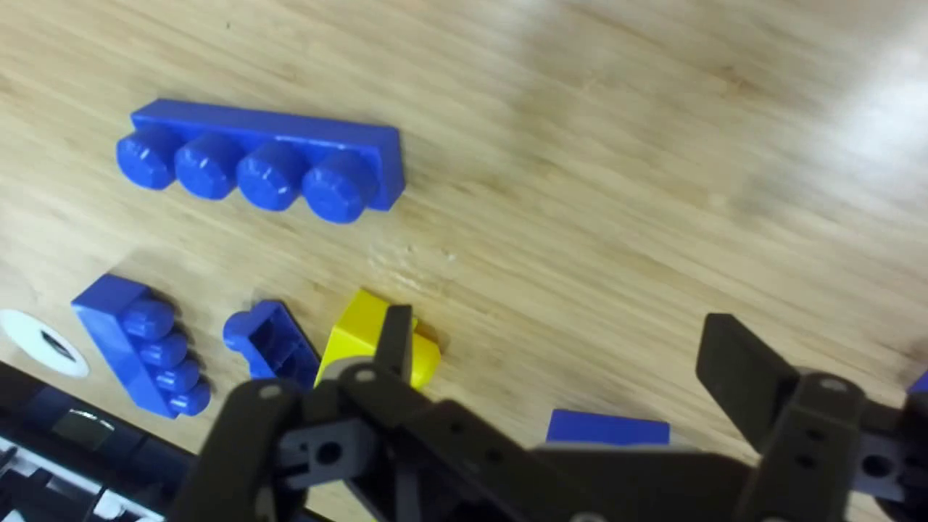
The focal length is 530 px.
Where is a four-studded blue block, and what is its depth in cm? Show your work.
Pixel: (217, 147)
Edges: (117, 144), (404, 180)
Span in pixels = sqrt((404 - 117)**2 + (180 - 144)**2) = 289 px
True span ~ 12.7 cm
Depth = focal length * true span / span in pixels = 530 * 12.7 / 289 = 23.3 cm
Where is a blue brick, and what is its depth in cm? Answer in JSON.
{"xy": [262, 334], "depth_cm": 32.6}
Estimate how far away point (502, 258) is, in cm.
25.5
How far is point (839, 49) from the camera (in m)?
0.16
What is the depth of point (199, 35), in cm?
22.9
